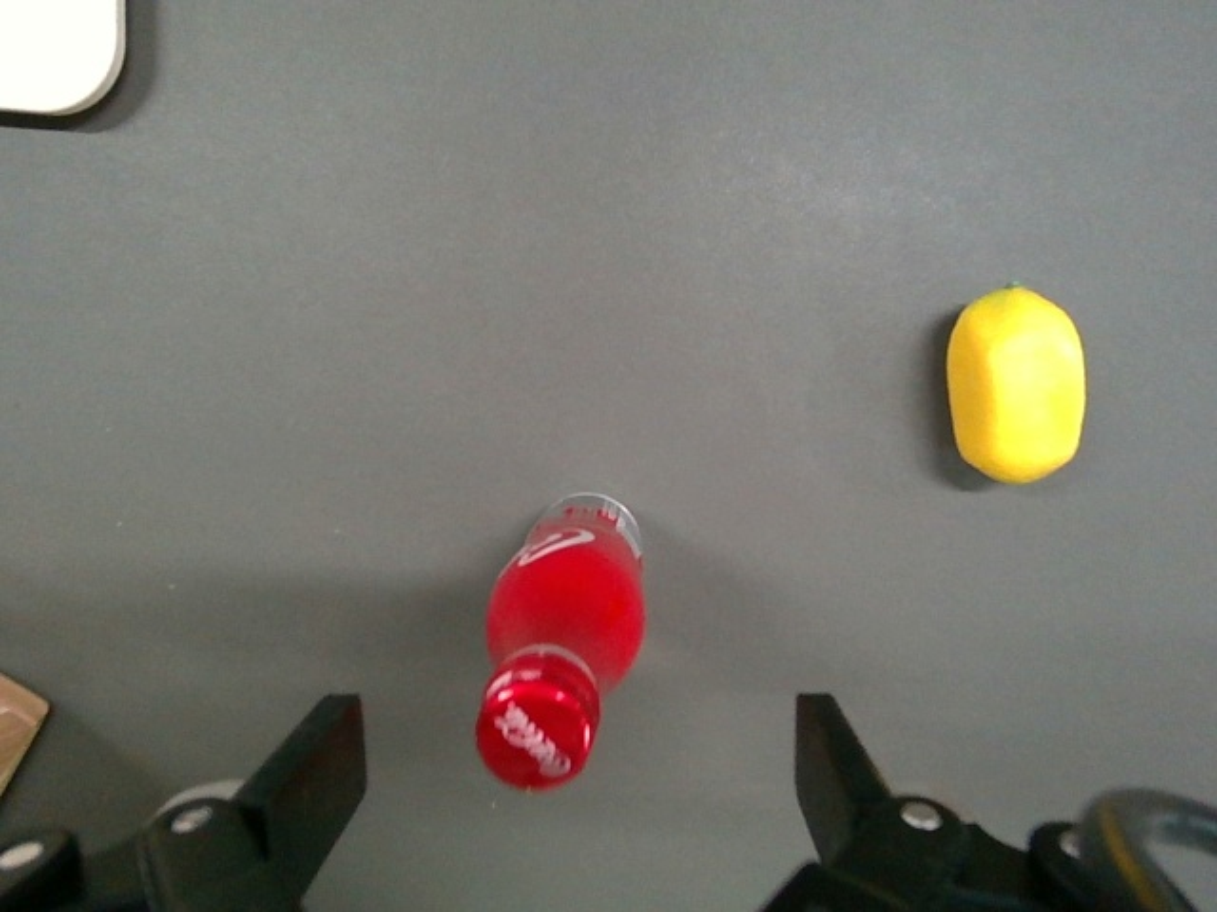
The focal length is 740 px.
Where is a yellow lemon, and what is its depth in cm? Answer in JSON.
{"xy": [1016, 369], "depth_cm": 29.3}
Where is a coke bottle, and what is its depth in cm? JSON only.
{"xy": [567, 616], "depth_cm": 20.3}
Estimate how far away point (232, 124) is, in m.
0.327
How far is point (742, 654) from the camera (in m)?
0.350
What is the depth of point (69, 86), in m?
0.317
